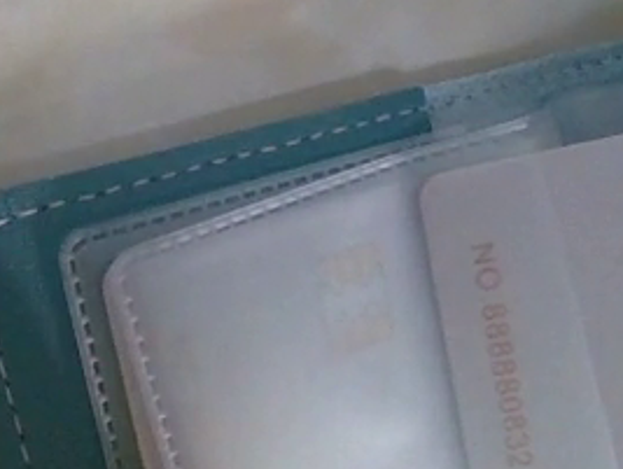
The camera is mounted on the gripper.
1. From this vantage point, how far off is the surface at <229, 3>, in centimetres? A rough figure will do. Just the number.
10
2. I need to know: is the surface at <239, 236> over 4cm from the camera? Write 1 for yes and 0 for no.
1
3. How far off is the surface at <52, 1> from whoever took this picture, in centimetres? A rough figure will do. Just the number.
9
